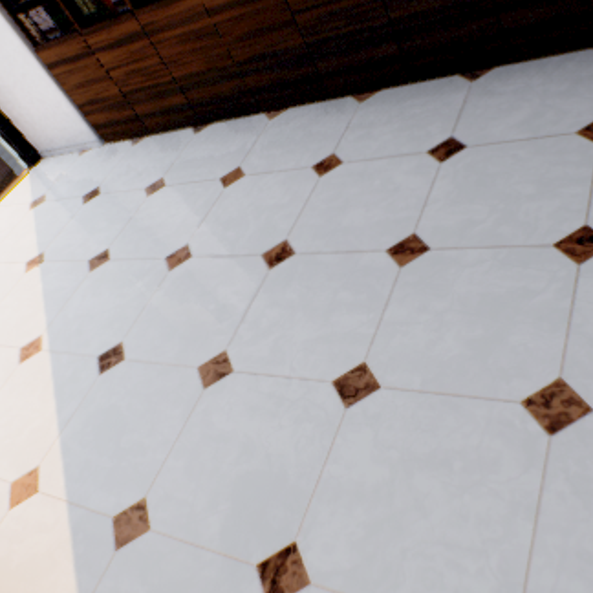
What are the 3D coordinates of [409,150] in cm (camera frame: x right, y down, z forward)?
(63, -81, 328)

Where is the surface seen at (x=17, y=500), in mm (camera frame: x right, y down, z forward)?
(-1297, 952, 2751)

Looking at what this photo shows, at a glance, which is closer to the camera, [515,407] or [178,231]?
[515,407]

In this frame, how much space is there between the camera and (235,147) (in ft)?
14.0

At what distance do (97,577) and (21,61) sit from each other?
444cm

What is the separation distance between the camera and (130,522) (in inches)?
93.1

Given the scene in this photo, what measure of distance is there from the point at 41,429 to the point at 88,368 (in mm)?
384

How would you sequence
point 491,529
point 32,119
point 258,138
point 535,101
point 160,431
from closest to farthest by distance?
point 491,529 < point 160,431 < point 535,101 < point 258,138 < point 32,119

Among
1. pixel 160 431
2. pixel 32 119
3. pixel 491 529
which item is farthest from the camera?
pixel 32 119

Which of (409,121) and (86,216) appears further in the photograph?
(86,216)

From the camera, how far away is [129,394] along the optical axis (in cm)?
291

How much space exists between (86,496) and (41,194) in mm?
3580

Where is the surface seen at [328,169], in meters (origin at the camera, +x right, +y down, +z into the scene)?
(0.20, -0.76, 3.52)

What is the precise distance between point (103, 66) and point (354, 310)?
334 centimetres

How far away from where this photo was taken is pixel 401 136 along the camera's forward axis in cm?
341

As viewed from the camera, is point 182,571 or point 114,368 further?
point 114,368

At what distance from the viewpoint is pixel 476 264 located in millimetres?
2483

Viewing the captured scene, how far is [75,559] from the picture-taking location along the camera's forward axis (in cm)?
236

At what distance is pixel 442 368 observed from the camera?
86.8 inches

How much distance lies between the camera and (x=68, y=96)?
5218mm

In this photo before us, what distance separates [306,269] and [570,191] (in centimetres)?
126

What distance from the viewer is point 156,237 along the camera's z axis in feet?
12.7

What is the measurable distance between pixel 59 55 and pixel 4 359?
2599 mm
